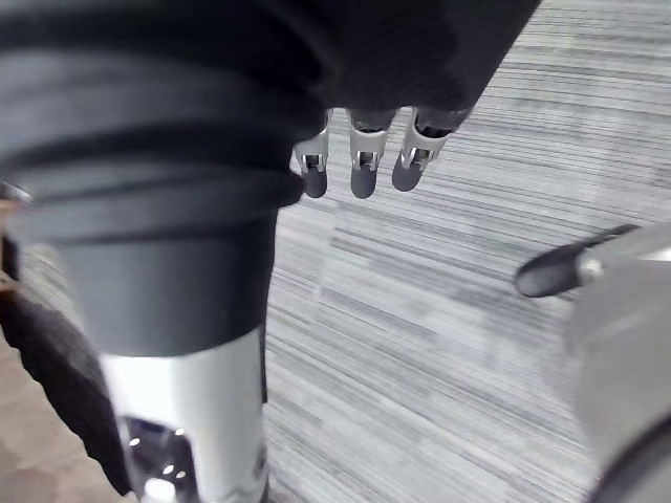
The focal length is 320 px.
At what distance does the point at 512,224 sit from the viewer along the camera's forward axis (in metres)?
0.533

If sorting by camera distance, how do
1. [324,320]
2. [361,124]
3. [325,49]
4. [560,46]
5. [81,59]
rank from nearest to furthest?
[81,59] → [325,49] → [361,124] → [560,46] → [324,320]

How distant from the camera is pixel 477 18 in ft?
0.237

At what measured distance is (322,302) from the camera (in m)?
0.765

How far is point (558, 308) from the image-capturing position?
501mm

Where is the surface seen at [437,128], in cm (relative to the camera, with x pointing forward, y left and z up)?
(13.5, -4.7, 5.8)

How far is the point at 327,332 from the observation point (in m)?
0.760

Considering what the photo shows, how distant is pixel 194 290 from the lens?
0.059 m

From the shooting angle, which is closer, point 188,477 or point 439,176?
point 188,477

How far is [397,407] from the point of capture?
0.660m

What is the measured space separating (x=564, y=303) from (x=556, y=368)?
0.105 m

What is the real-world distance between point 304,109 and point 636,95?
24.71 inches

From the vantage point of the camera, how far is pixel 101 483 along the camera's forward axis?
854 mm

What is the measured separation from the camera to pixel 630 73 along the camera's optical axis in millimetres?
446

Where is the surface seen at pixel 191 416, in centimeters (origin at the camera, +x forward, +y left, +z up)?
(6.4, 2.7, -3.1)

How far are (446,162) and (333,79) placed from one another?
578mm

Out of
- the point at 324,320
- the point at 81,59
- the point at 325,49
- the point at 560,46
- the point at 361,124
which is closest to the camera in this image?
the point at 81,59

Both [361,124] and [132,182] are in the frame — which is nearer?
[132,182]

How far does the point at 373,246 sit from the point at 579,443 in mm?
473

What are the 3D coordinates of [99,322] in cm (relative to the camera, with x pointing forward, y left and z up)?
(5.9, 4.3, -1.1)

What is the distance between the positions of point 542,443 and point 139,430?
65.6cm

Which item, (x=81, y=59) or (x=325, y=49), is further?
(x=325, y=49)

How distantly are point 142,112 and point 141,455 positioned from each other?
0.069 metres
